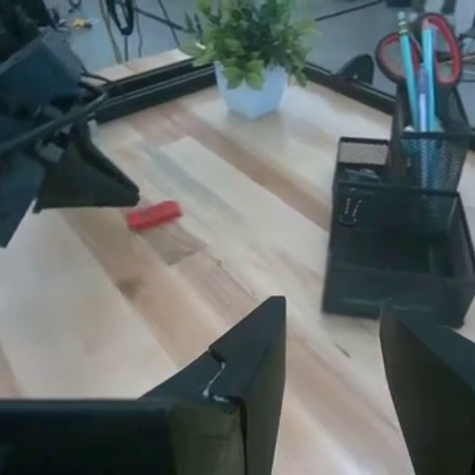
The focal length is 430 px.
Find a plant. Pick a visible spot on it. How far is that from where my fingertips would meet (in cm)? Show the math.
Where the fingertips would meet: at (337, 311), depth ≈ 10.9 cm
Plant: at (250, 37), depth ≈ 48.3 cm
Ahead = object depth − fingertip depth = 48.3 − 10.9 = 37.4 cm
Right of the fingertips ≈ -6.2 cm
Down from the fingertips ≈ -24.5 cm
Straight-line distance = √(ahead² + right² + down²) = √(37.4² + (-6.2)² + (-24.5)²) = 45.1 cm
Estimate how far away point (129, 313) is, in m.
0.332
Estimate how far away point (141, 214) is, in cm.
41.5
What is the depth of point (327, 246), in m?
0.377
